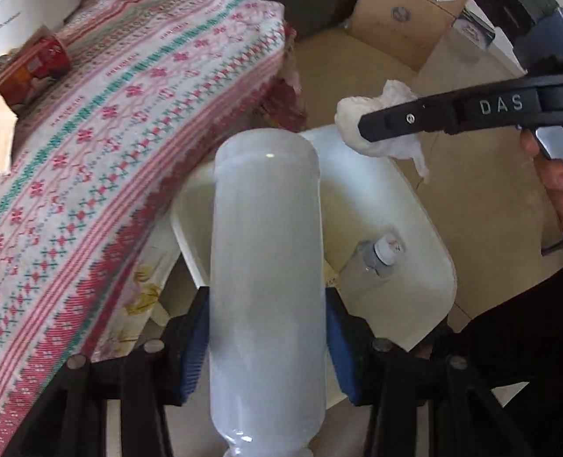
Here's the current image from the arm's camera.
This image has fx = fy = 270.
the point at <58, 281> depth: 12.3cm.
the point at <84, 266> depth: 13.1cm.
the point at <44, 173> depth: 14.3cm.
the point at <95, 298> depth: 13.5cm.
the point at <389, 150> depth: 17.0cm.
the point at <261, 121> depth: 40.6cm.
